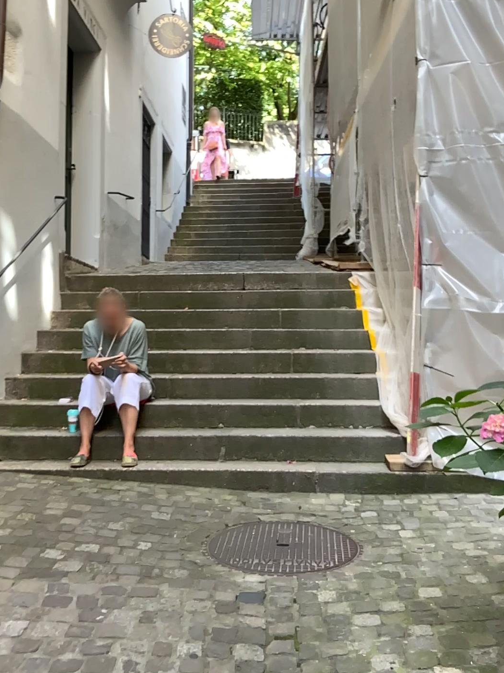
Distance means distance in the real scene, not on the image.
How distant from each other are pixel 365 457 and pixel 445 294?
45.7 inches

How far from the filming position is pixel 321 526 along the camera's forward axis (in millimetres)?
3774

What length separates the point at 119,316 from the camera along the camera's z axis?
475cm

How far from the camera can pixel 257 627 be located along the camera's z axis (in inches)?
106

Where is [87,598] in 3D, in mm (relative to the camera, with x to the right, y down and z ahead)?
(-603, 956, 2881)

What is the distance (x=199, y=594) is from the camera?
2958 millimetres

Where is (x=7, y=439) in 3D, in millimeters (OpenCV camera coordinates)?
(-1564, 656, 4996)

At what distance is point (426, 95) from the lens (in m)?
4.63

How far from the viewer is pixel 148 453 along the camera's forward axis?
4898 mm

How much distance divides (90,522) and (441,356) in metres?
2.17

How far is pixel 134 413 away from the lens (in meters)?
4.85

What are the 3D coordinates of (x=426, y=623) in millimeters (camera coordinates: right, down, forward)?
(590, 966, 2654)

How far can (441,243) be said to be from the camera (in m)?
4.53

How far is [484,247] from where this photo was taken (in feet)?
14.6
